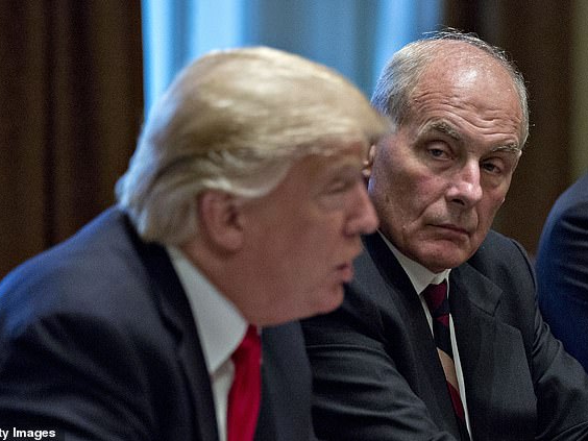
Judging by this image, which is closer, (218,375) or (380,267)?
(218,375)

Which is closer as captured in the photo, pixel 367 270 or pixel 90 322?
pixel 90 322

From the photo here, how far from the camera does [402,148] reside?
14.5 ft

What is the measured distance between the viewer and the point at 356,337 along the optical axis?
13.7 feet

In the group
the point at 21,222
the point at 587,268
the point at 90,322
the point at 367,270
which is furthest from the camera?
the point at 21,222

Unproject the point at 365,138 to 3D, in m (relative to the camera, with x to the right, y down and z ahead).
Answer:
(0.11, -0.12, 3.00)

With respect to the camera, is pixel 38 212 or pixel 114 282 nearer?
pixel 114 282

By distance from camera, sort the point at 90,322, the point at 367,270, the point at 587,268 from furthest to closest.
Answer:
1. the point at 587,268
2. the point at 367,270
3. the point at 90,322

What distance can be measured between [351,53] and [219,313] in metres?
5.29

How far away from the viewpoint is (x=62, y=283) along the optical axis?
9.30 ft

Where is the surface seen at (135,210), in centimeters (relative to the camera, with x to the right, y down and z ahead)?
(-24, -2, 301)

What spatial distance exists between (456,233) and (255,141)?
1.64 metres

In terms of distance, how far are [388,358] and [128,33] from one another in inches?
112

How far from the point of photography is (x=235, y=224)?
9.60 feet

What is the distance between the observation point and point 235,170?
2805 mm

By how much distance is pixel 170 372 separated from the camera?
9.57ft

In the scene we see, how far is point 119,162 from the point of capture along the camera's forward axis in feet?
22.4

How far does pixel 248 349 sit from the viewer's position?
10.5 feet

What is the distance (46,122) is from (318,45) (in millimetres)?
1824

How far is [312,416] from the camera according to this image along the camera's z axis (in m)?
4.11

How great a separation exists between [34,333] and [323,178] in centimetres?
50

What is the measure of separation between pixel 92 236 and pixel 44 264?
127 mm

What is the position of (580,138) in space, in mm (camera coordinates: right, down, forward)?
(1310, -377, 9175)
